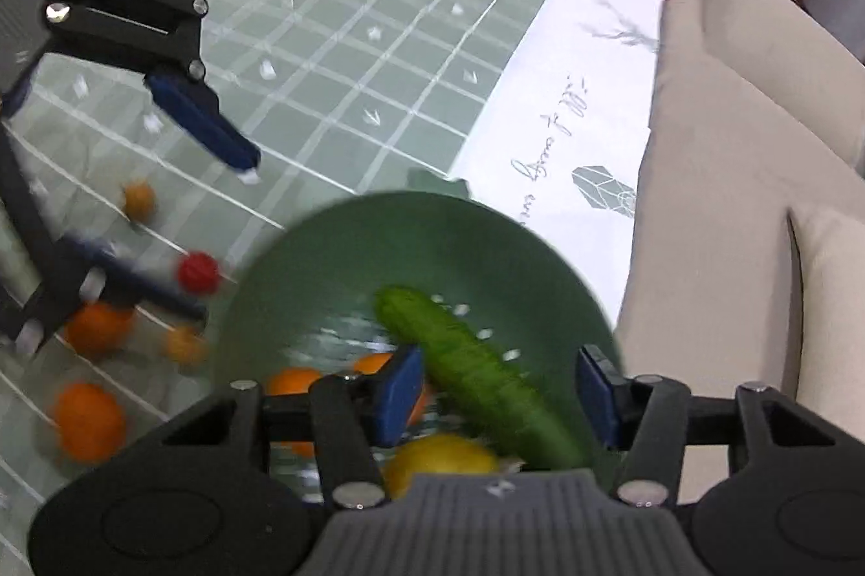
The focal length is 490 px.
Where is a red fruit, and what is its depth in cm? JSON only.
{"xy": [198, 271], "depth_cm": 23.6}
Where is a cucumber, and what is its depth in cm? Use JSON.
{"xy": [483, 380], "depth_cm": 23.0}
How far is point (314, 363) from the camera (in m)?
0.251
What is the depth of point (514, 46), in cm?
46.4
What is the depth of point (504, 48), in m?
0.458
